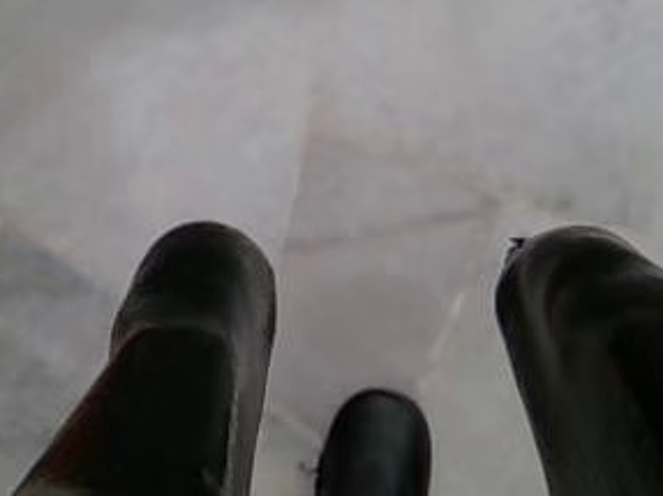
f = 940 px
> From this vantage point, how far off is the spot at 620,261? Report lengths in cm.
9 cm
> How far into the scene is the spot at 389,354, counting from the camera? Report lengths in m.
0.64 m
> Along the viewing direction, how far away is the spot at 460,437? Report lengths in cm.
64 cm
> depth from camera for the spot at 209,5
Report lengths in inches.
26 in
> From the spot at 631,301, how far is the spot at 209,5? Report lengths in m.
0.61 m
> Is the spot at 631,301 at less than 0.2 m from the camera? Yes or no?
yes
